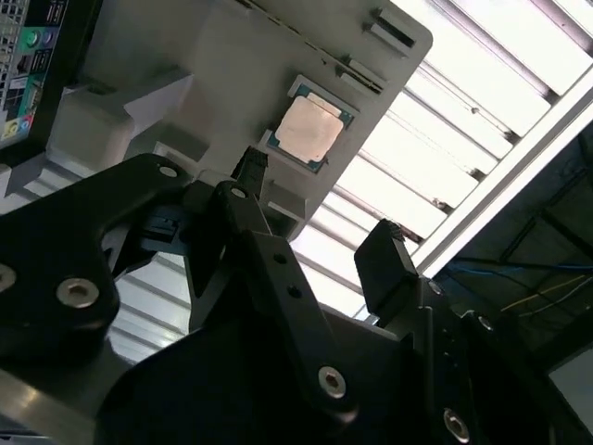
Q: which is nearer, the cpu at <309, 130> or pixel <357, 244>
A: The cpu at <309, 130>.
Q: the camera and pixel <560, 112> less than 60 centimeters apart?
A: Yep.
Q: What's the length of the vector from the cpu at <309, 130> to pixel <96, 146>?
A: Around 15.9 centimeters.
